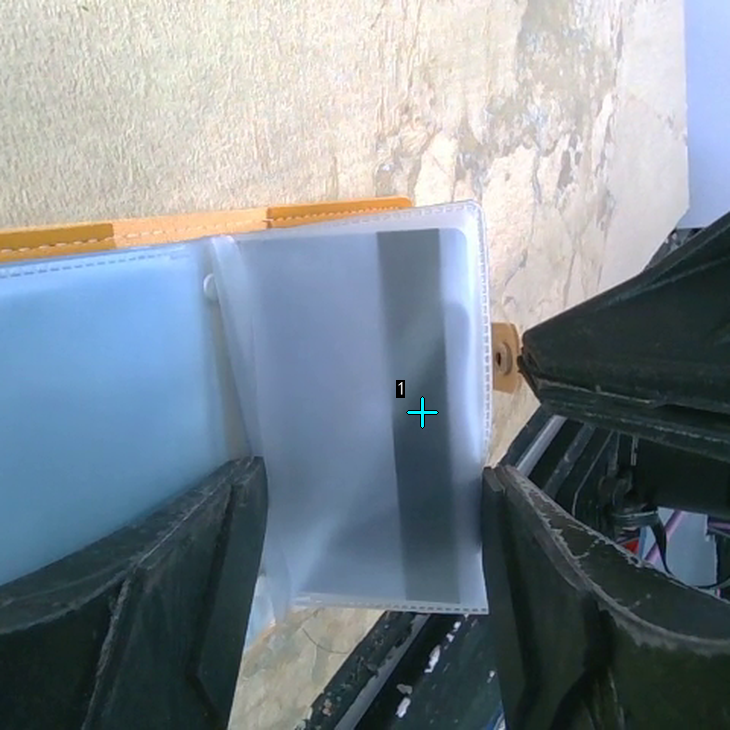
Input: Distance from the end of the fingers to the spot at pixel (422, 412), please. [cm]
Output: 2.2 centimetres
